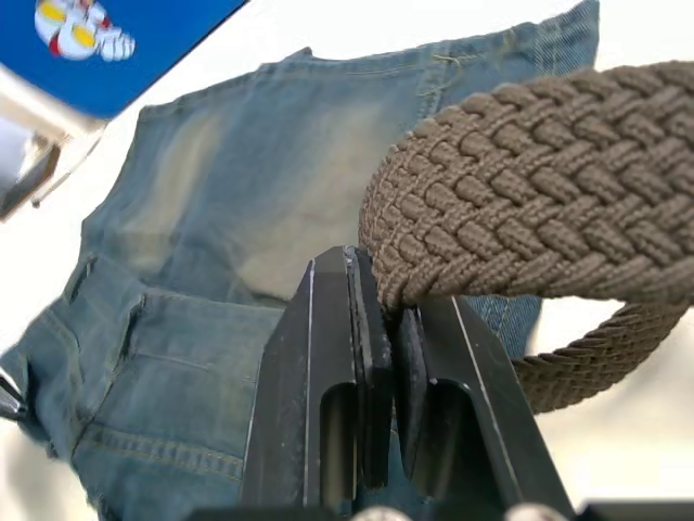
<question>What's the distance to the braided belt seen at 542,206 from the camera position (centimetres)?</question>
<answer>5.9 cm</answer>
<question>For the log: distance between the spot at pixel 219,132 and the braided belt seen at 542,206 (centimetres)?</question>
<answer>40.6 cm</answer>
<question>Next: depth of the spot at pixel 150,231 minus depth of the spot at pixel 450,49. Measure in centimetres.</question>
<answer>13.1 cm</answer>
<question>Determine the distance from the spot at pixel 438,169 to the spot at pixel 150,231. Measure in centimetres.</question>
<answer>39.8 cm</answer>
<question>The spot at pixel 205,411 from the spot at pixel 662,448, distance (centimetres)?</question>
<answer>22.6 cm</answer>
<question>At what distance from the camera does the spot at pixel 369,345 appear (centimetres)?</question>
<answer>6.2 cm</answer>
